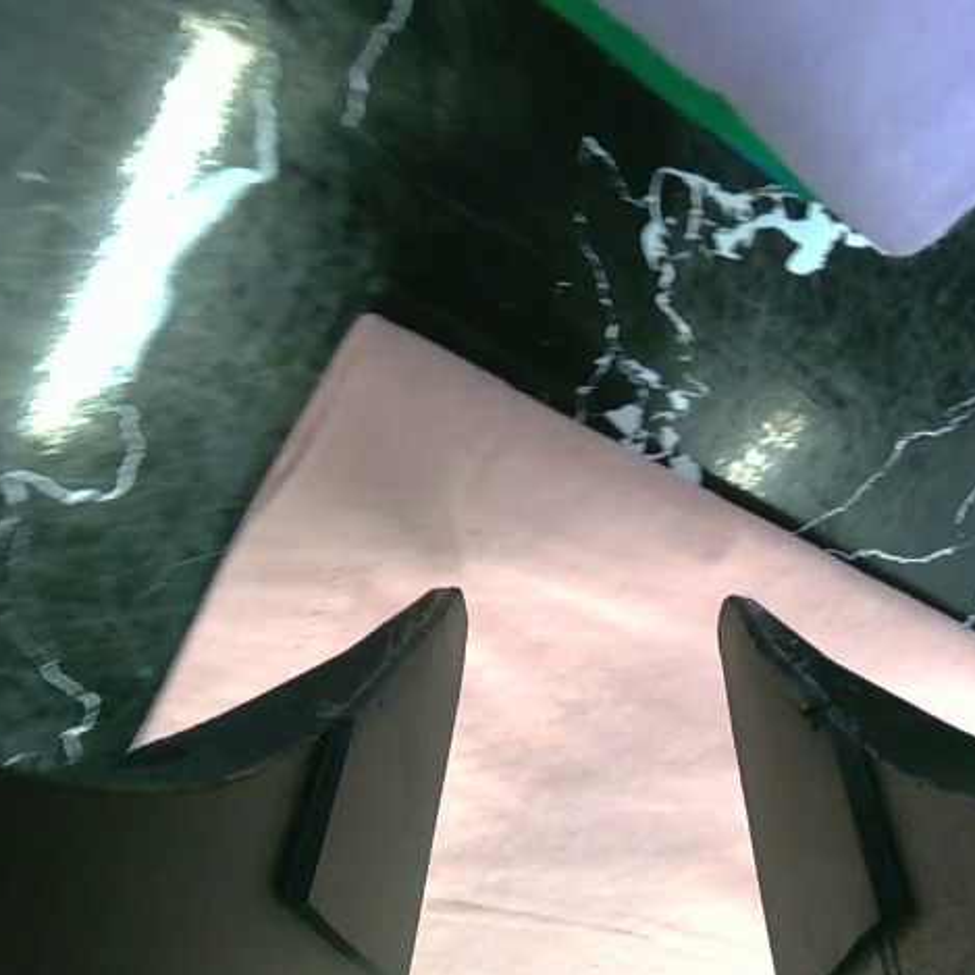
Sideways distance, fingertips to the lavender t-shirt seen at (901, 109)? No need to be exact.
right by 4 centimeters
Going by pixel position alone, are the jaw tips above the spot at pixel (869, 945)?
yes
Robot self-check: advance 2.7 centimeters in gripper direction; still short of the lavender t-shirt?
no
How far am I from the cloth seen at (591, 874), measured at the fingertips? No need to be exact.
11 centimeters
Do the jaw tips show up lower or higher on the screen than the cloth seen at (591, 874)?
higher
